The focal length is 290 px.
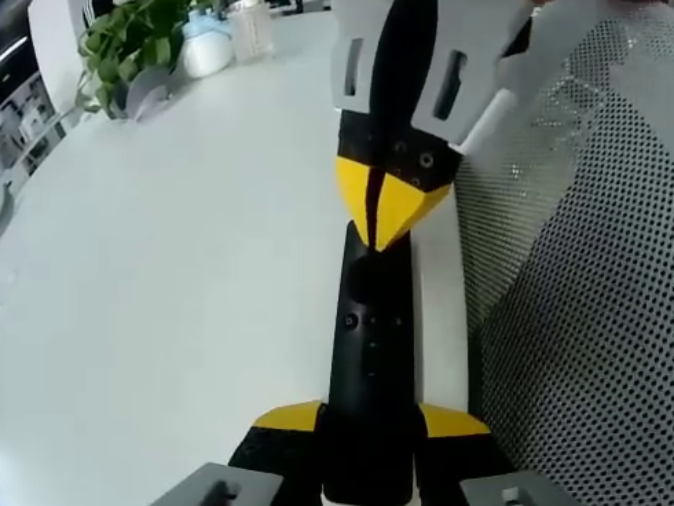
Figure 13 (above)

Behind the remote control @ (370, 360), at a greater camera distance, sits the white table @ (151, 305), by 5.4cm.
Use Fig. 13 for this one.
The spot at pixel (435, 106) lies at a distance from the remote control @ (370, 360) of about 10.6cm.
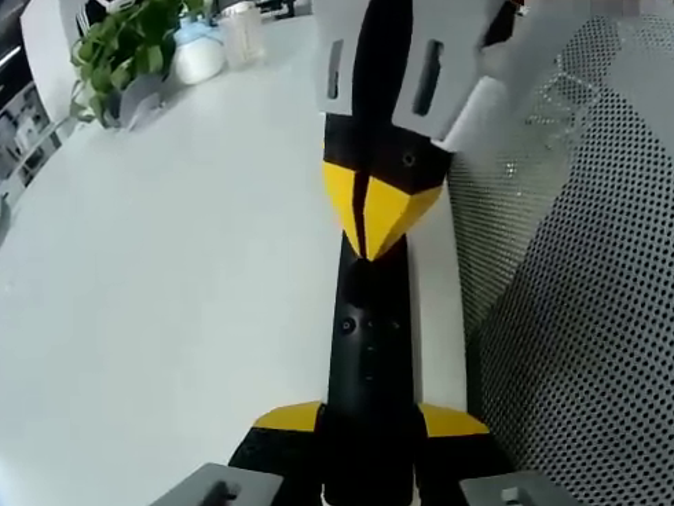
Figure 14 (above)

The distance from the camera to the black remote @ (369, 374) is 11.4cm.
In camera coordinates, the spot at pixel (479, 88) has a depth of 7.6cm.
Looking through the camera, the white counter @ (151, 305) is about 17.3cm away.
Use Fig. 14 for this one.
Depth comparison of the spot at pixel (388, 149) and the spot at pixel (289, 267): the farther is the spot at pixel (289, 267).
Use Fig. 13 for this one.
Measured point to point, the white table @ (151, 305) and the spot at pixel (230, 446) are 11.0cm apart.
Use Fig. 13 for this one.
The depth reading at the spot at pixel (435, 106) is 9.3cm.
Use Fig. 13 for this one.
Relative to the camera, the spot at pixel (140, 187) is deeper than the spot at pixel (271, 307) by 9.8cm.
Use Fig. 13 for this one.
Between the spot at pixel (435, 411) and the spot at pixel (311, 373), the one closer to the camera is the spot at pixel (435, 411).
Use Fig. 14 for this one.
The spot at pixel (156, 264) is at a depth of 19.5cm.
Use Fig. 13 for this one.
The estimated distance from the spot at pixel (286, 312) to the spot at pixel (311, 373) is 3.8cm.
